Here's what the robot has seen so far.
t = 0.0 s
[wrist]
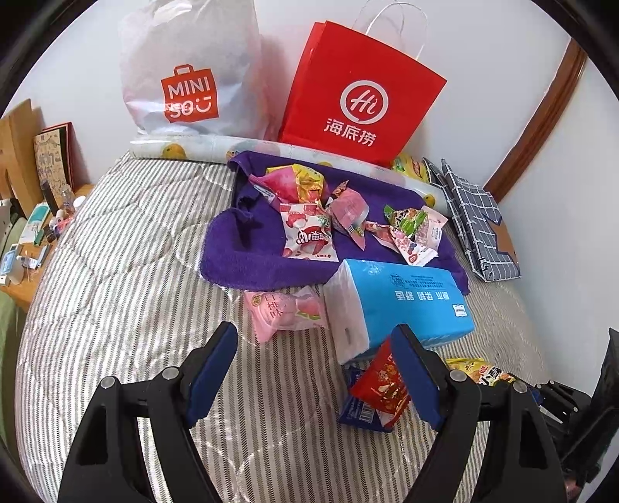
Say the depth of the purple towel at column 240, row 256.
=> 20.4 cm from the camera.
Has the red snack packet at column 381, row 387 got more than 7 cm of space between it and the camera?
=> Yes
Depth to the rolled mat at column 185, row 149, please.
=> Roughly 29.6 cm.
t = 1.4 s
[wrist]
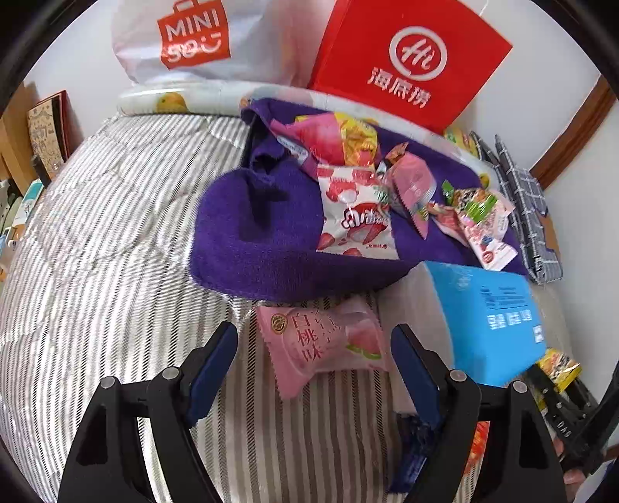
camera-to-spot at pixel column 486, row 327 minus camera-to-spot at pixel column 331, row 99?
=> Looks like -12.8 cm.
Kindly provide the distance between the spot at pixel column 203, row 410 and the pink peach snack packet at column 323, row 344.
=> ~6.8 cm
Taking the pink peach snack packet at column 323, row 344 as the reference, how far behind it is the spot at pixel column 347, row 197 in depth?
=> Estimated 4.3 cm.
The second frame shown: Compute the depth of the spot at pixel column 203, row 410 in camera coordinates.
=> Maybe 6.5 cm.
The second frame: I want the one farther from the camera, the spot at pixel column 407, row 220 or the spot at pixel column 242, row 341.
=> The spot at pixel column 407, row 220, it's more distant.
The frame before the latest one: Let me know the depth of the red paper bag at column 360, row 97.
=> 32.5 cm or so.
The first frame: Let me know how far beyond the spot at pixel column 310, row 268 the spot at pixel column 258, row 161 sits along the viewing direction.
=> Looks like 10.1 cm.
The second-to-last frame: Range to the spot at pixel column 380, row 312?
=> Looks like 18.8 cm.
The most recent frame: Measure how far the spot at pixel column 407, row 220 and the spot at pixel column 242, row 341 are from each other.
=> 18.4 cm or so.
